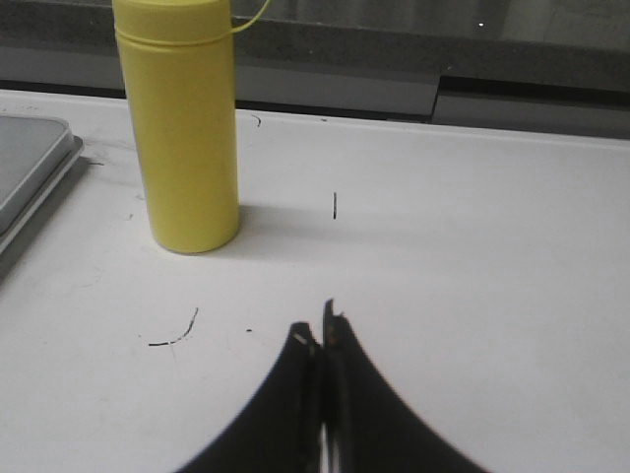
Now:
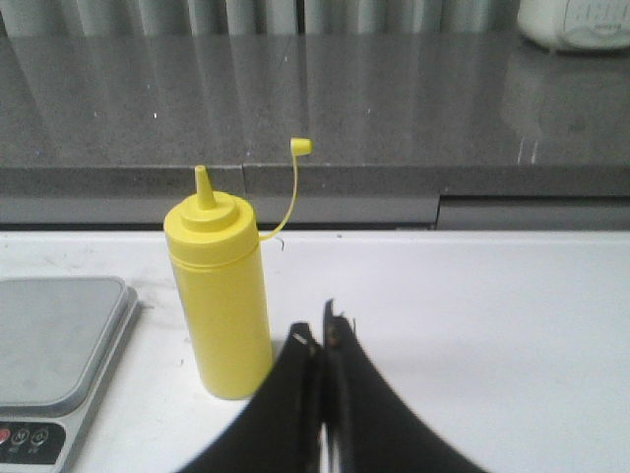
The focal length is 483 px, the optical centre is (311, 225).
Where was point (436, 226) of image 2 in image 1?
[431, 120]
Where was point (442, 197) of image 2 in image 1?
[442, 80]
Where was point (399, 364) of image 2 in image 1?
[384, 235]
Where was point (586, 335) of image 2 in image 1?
[593, 223]
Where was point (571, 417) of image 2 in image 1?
[577, 294]
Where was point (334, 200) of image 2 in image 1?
[321, 76]
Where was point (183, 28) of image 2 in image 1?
out of view
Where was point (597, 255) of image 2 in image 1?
[604, 156]
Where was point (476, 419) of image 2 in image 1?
[470, 290]
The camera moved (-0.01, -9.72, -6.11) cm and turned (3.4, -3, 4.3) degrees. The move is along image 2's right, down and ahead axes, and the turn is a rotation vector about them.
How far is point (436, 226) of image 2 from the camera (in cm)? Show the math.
Same point in image 1: (431, 120)
Lens distortion: small
Without the rotation = (431, 120) rotated by (-3.4, 3, -4.3) degrees = (449, 139)
Disparity in y = 139 - 226 = -87 px
Pixels from centre = 139 - 225 = -86 px
Depth = (focal length × move down - pixels from centre × move ahead) / disparity = (483 × (-9.72) - (-86) × (-6.11)) / (-87) = (-4694.76 - 525.46) / (-87) = -5220.22 / (-87) = 60.0 cm
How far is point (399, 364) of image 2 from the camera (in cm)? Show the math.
Same point in image 1: (384, 235)
Lens distortion: small
Without the rotation = (384, 235) rotated by (-3.4, 3, -4.3) degrees = (412, 257)
Disparity in y = 257 - 364 = -107 px
Pixels from centre = 257 - 225 = 32 px
Depth = (focal length × move down - pixels from centre × move ahead) / disparity = (483 × (-9.72) - 32 × (-6.11)) / (-107) = (-4694.76 - (-195.52)) / (-107) = -4499.24 / (-107) = 42.0 cm
